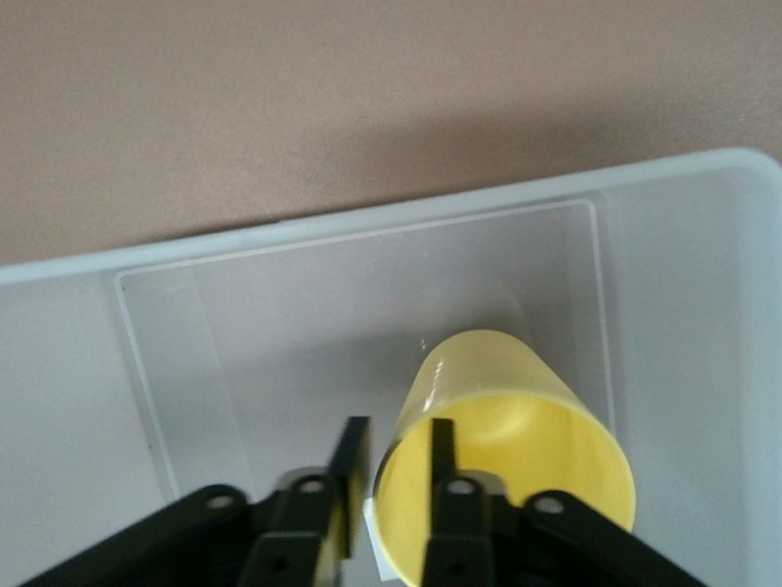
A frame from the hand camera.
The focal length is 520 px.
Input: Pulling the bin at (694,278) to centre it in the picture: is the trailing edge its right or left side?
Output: right
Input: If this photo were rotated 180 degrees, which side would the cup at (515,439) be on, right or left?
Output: left
